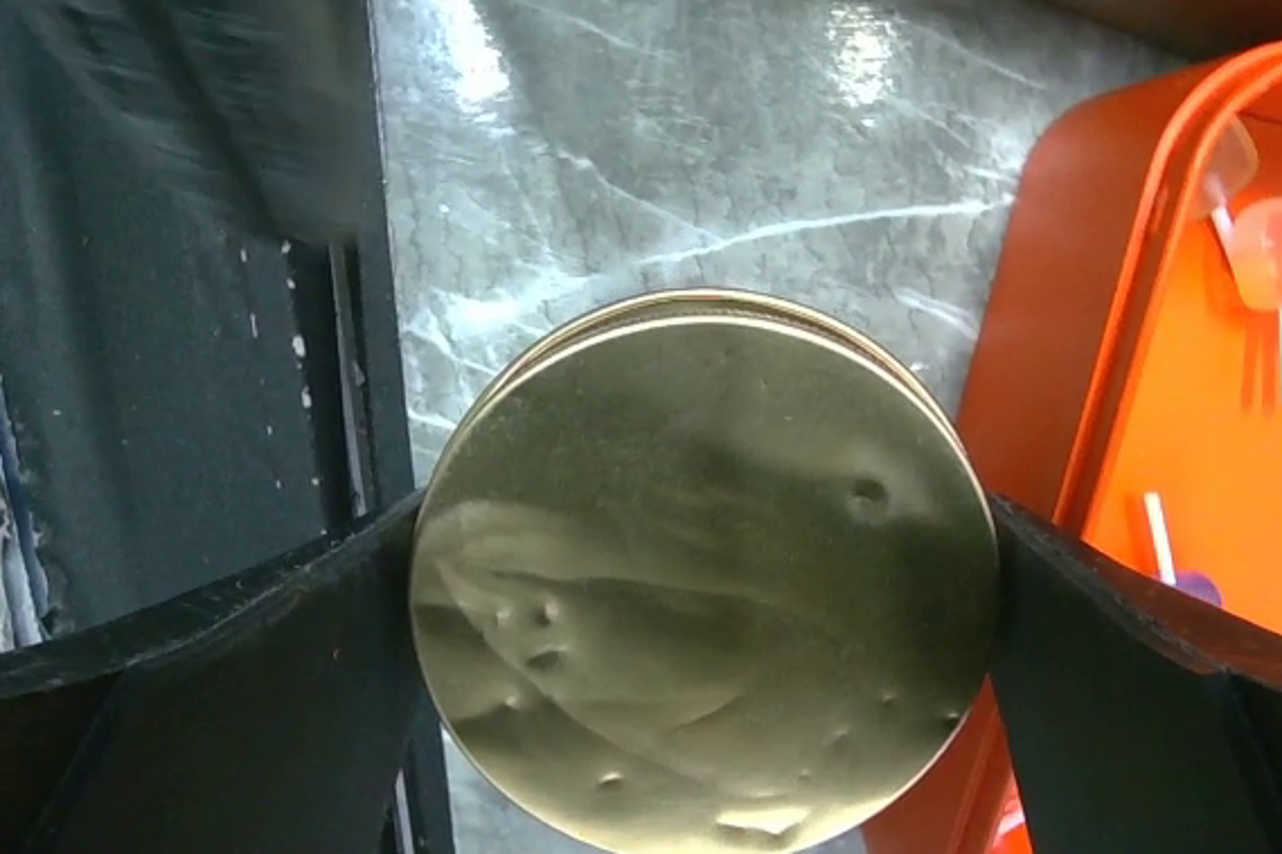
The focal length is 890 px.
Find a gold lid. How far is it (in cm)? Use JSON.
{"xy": [704, 575], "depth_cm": 12.4}
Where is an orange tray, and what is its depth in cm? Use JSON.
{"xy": [1123, 345], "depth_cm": 13.8}
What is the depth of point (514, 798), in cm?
13.0
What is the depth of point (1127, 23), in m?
0.17
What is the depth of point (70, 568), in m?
0.18
